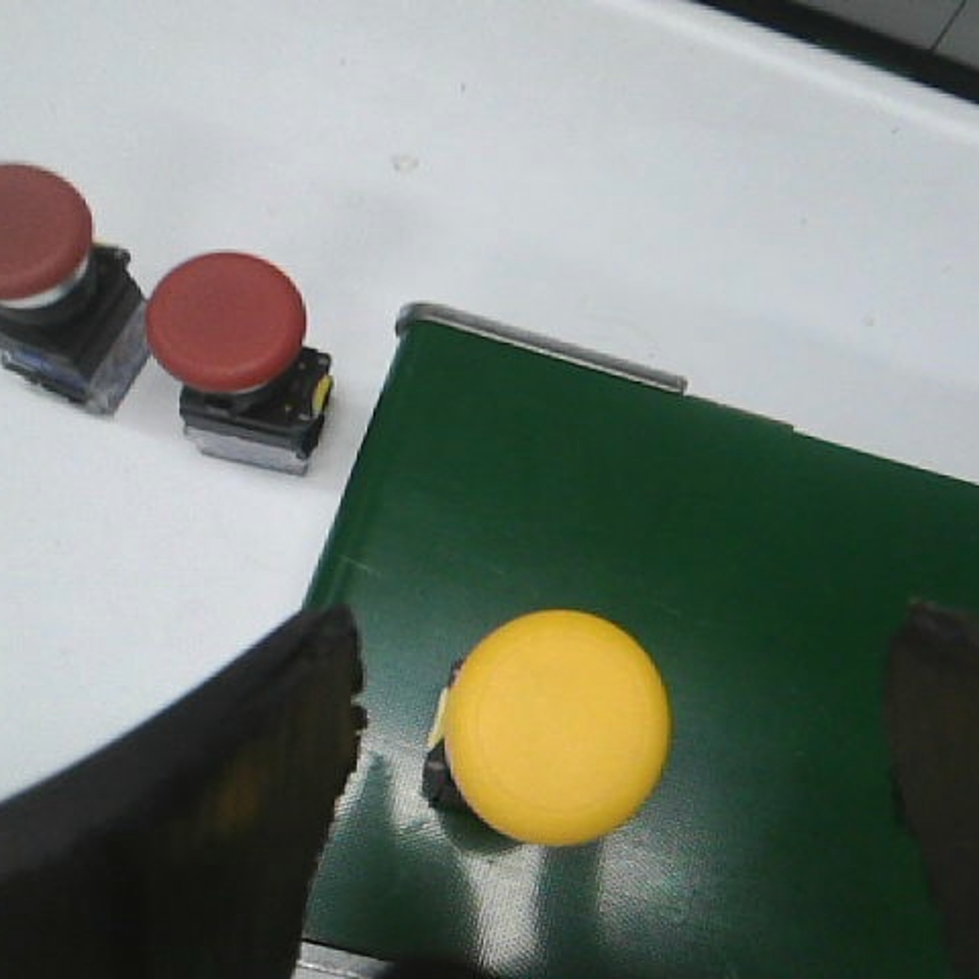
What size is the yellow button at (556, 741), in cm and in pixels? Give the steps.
Physical span ≈ 3.8 cm
Edge pixels: (556, 610), (556, 843)
Apparent span = 843 - 610 = 233 px
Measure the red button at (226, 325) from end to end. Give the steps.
Physical span ≈ 3.7 cm
Edge pixels: (226, 253), (226, 392)
Apparent span = 392 - 253 = 139 px
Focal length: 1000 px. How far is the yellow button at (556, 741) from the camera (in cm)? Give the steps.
Distance = focal length · physical span / apparent span = 1000 · 3.8 / 233 = 16.3 cm
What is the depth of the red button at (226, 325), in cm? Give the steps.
Distance = focal length · physical span / apparent span = 1000 · 3.7 / 139 = 26.6 cm
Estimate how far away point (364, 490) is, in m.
0.252
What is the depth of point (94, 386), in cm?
29.7
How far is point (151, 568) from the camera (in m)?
0.301
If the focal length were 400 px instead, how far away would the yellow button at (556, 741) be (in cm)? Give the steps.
Distance = focal length · physical span / apparent span = 400 · 3.8 / 233 = 6.5 cm
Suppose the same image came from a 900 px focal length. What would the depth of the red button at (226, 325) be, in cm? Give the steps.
Distance = focal length · physical span / apparent span = 900 · 3.7 / 139 = 24.0 cm
